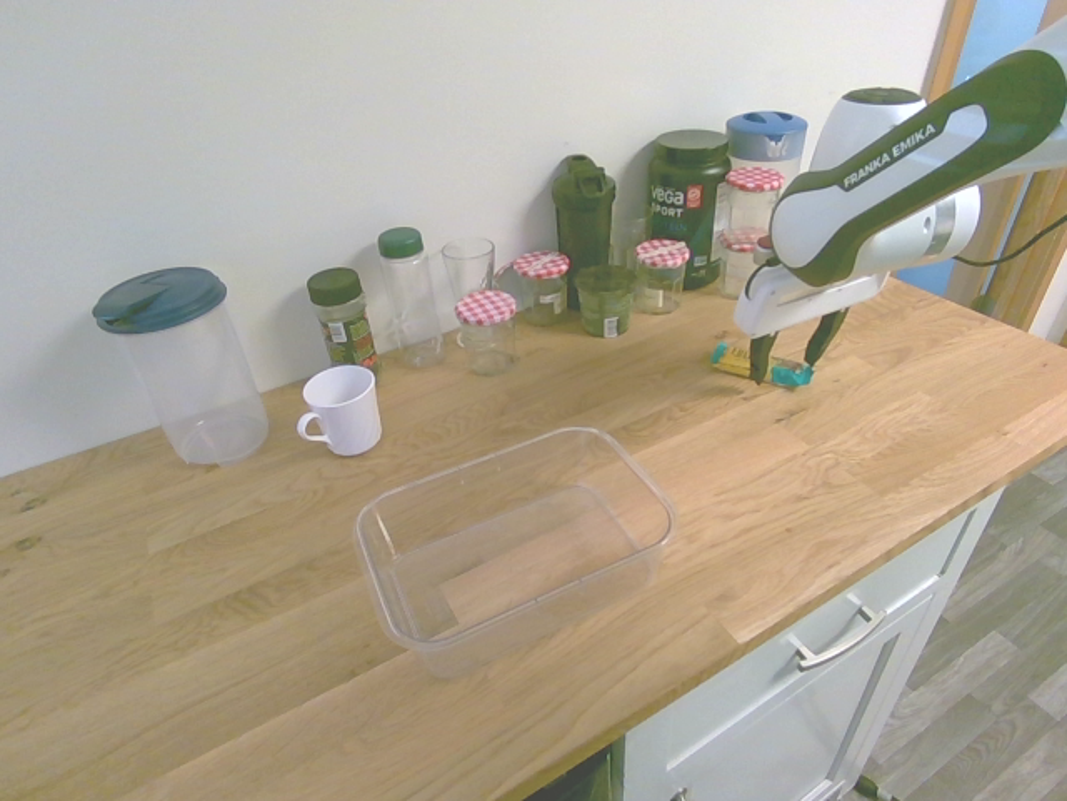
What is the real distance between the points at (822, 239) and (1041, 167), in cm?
15.1
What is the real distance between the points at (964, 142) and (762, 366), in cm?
39.7
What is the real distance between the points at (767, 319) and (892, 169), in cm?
26.8
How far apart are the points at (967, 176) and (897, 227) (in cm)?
11.6
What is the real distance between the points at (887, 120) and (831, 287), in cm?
20.4
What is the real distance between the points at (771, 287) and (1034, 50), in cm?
32.2
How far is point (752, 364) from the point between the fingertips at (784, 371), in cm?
5.7
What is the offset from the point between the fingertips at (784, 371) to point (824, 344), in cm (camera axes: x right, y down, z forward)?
4.2, -3.3, -2.3
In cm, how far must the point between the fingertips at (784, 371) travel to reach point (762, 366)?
6.6
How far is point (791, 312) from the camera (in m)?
0.74
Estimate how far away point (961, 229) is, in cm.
55.8
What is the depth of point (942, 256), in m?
0.58
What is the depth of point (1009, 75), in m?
0.39
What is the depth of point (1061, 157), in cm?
40.1
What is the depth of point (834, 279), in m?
0.56
